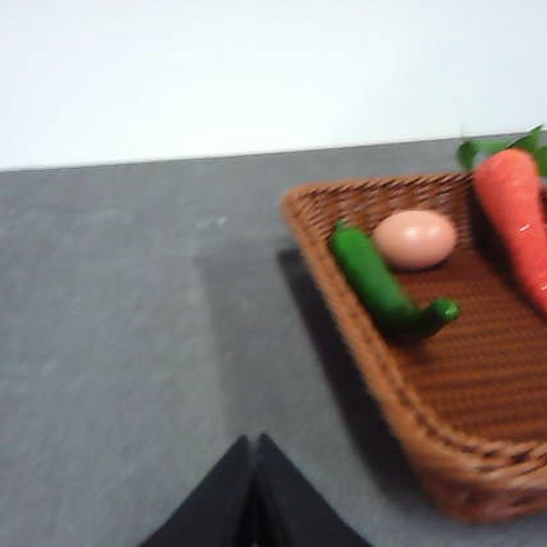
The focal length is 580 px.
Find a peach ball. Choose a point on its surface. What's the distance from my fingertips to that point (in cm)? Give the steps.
Where the fingertips would meet: at (259, 451), depth ≈ 12.3 cm
Peach ball: at (413, 238), depth ≈ 41.0 cm
Ahead = object depth - fingertip depth = 41.0 - 12.3 = 28.7 cm
Right of the fingertips ≈ 11.0 cm
Down from the fingertips ≈ -8.0 cm
Straight-line distance = √(ahead² + right² + down²) = √(28.7² + 11.0² + (-8.0)²) = 31.8 cm
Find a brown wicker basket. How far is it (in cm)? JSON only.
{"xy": [503, 388], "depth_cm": 31.6}
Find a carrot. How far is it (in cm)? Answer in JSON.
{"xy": [523, 226], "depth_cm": 39.3}
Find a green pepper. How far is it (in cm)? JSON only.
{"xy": [381, 283], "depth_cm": 36.6}
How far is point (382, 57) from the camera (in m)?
0.70
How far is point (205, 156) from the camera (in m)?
0.73
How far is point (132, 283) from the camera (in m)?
0.45
